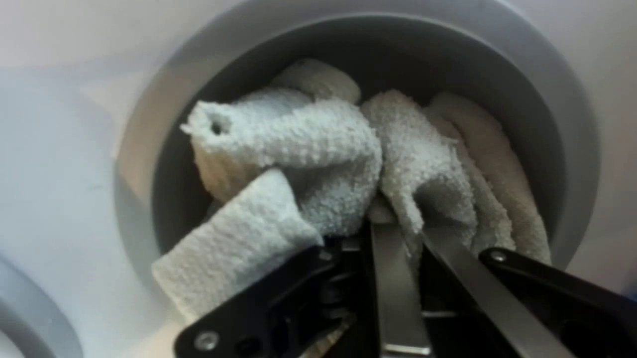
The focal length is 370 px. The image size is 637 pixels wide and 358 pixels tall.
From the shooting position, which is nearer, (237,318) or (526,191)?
(237,318)

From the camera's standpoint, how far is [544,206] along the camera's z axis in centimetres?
12.9

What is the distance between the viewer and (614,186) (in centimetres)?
12.5

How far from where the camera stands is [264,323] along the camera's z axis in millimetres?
88

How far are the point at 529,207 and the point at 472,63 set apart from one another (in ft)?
0.177

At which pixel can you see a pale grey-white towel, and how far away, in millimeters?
[319,134], 109 millimeters

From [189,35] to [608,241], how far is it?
0.160 metres

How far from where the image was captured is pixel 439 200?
122 millimetres

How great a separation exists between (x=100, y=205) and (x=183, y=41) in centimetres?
6.3

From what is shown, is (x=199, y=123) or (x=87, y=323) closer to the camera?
(x=199, y=123)

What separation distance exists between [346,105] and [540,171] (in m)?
0.069

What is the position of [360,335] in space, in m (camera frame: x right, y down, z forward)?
(0.010, 0.037, 0.088)

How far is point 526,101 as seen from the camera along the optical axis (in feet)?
0.360

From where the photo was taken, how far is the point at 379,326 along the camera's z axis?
79mm

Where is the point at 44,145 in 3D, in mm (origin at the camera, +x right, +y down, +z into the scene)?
(-84, -11, 112)

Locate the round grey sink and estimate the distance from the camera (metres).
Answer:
(580, 148), 0.117 metres

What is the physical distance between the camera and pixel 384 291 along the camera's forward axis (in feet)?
0.305

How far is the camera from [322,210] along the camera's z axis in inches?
4.80
